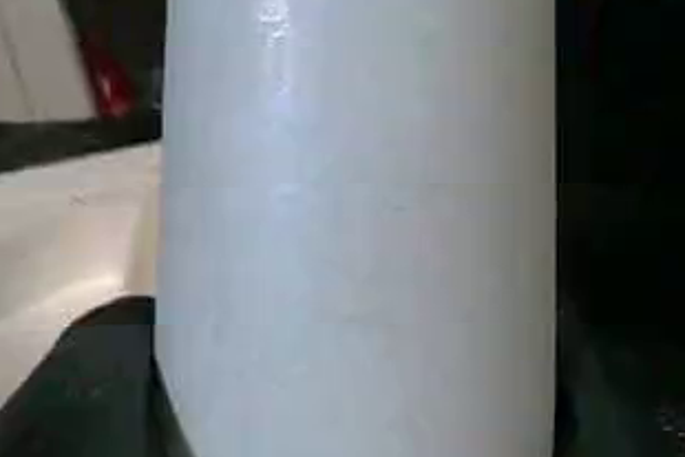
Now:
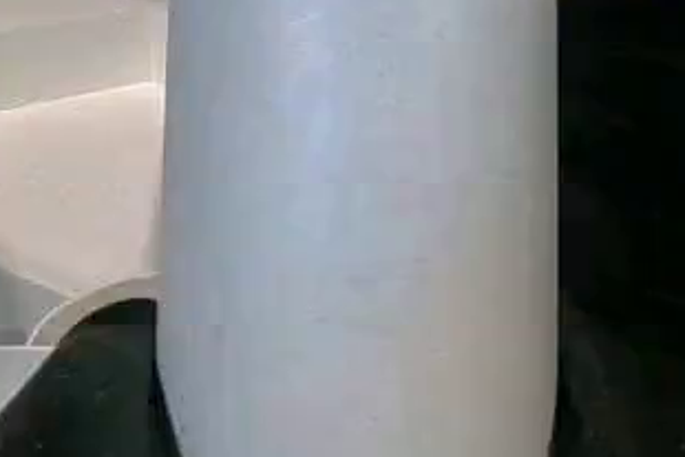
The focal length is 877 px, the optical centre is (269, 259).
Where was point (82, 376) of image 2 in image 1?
on the gripper
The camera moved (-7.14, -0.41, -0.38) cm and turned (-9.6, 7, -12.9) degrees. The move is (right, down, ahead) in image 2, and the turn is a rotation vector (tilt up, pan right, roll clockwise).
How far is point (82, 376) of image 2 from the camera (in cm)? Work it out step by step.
Match in image 1: it moves with the camera, so can't triangulate
Depth ≈ 8.8 cm
